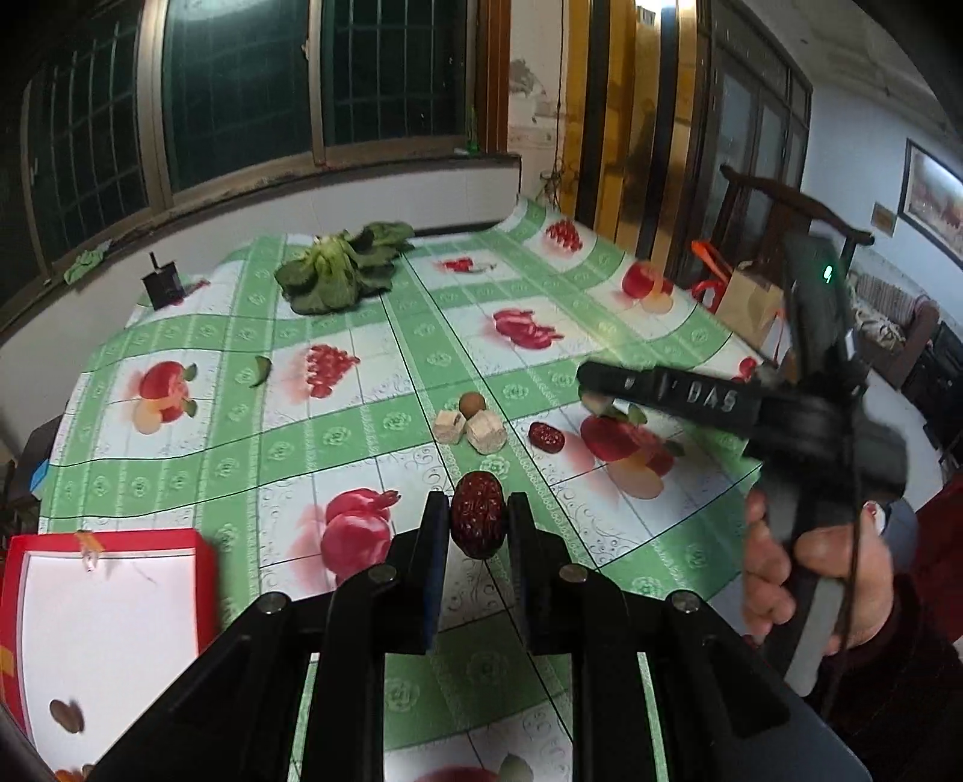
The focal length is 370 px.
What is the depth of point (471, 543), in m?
0.11
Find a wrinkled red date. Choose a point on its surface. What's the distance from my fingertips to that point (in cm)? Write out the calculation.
Where the fingertips would meet: at (476, 503), depth ≈ 13.1 cm
Wrinkled red date: at (476, 503), depth ≈ 11.5 cm
Forward = object depth - fingertip depth = 11.5 - 13.1 = -1.6 cm
Right of the fingertips ≈ 0.0 cm
Down from the fingertips ≈ -0.4 cm
Distance = √(forward² + right² + down²) = √((-1.6)² + 0.0² + (-0.4)²) = 1.6 cm
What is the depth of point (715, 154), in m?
1.58
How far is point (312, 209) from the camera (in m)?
1.03
